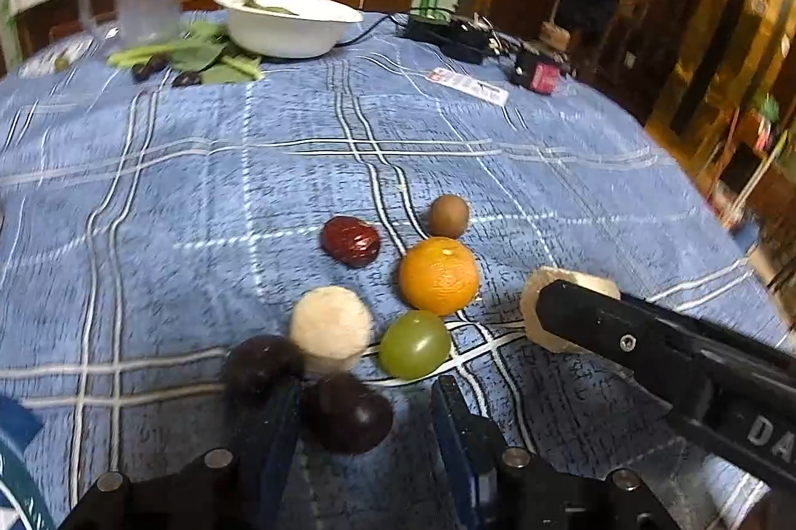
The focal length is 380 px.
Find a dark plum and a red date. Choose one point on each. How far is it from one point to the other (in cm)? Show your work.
Dark plum: pixel (347, 414), depth ≈ 10.7 cm
Red date: pixel (350, 240), depth ≈ 16.0 cm
Offset in the image plane ≈ 5.7 cm
Depth offset = 16.0 - 10.7 = 5.3 cm
Straight-line distance = √(offset in the image plane² + depth offset²) = √(5.7² + 5.3²) = 7.8 cm
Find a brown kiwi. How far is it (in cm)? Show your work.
Pixel: (447, 216)
Edge pixels: (426, 213), (469, 218)
Size in pixels = √((469 - 426)² + (218 - 213)²) = 43 px
Physical size ≈ 2.2 cm
Distance from the camera = focal length · physical size / size in pixels = 380 · 2.2 / 43 = 19.4 cm
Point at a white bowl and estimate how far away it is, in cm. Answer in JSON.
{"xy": [287, 20], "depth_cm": 26.2}
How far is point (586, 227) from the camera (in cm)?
21.8
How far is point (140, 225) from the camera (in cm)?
16.5
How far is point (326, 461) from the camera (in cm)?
11.2
